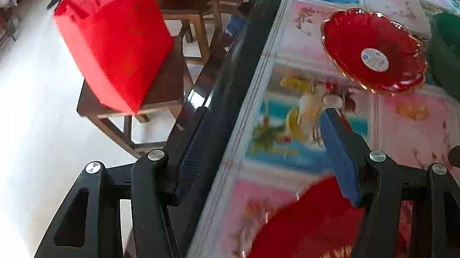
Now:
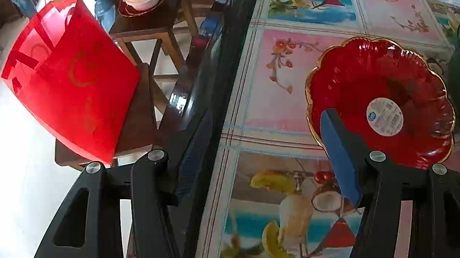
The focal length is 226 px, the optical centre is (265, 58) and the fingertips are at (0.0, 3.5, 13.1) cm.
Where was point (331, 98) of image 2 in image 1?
[336, 39]
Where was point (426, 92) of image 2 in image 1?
[405, 48]
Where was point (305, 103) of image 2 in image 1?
[319, 39]
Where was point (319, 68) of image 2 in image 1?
[328, 20]
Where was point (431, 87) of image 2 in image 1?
[409, 45]
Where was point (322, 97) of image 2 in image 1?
[331, 37]
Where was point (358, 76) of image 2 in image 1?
[356, 30]
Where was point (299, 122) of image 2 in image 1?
[316, 52]
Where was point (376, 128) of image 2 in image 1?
[368, 64]
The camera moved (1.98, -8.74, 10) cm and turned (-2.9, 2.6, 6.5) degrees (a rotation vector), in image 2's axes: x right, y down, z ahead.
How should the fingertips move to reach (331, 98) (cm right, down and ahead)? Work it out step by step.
Same point in image 1: (336, 39)
Lens distortion: small
Without the rotation = (336, 39) rotated by (2.9, -2.6, -6.5) degrees = (322, 20)
Parallax in y = 20 − 98 = -78 px
Pixels from centre = 20 − 58 = -38 px
Depth = (focal length × move down − pixels from centre × move ahead) ÷ parallax = (226 × (-8.74) − (-38) × 10) ÷ (-78) = (-1975.24 − (-380)) ÷ (-78) = -1595.24 ÷ (-78) = 20.5 cm
Right of the camera ≈ 6.3 cm
Down from the camera ≈ 3.8 cm
Offset = (right, down, depth) − fingertips = (6.3, 3.8, 20.5) − (0.0, 3.5, 13.1) = (6.3, 0.3, 7.4) cm
Between the fingers? no
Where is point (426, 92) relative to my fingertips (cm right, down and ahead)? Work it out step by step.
Same point in image 1: (405, 48)
Lens distortion: too large to triangulate
Depth by eye ≈ 19.1 cm
Right of the camera ≈ 16.9 cm
Down from the camera ≈ 3.6 cm
Offset = (right, down, depth) − fingertips = (16.9, 3.6, 19.1) − (0.0, 3.5, 13.1) = (16.9, 0.1, 6.0) cm
Between the fingers? no
